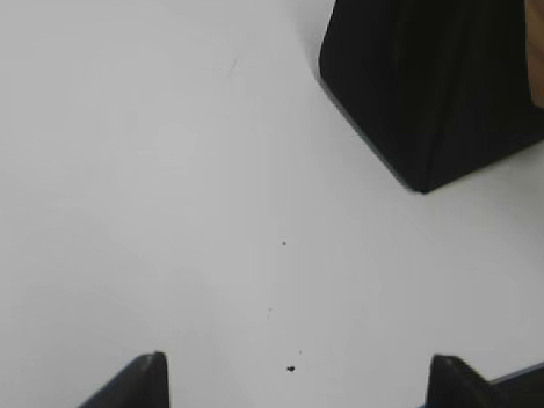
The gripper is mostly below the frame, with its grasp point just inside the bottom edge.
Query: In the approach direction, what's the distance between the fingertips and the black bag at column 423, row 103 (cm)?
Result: 31 cm.
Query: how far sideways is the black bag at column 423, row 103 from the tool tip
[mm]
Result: Should be 89 mm right.
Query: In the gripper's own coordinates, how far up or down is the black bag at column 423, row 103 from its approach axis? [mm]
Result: Shift 27 mm up.
